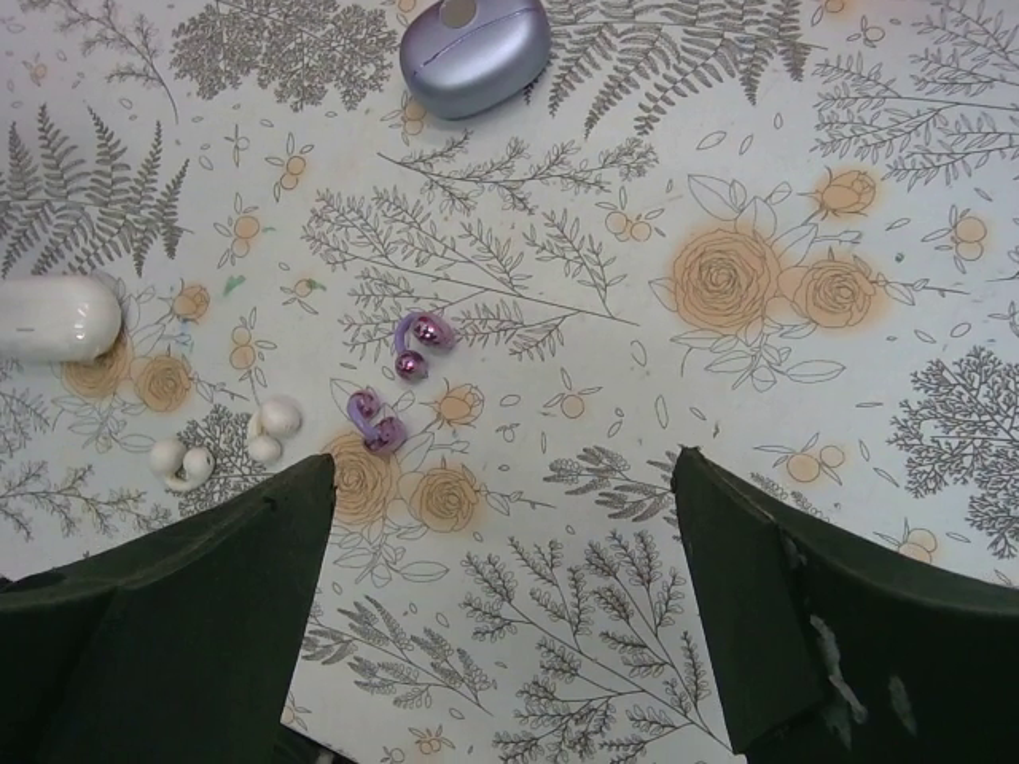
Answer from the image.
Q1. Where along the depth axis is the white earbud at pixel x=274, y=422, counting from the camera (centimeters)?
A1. I'd estimate 26.4 cm.

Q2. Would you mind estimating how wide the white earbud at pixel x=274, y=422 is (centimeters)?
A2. Roughly 1.9 cm.

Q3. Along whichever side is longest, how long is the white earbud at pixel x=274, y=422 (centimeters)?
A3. Best guess, 3.0 cm.

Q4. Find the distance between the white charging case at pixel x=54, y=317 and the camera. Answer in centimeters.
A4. 27.7 cm.

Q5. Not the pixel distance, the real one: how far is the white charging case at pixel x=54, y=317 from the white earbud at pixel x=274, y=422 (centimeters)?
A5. Around 11.5 cm, point to point.

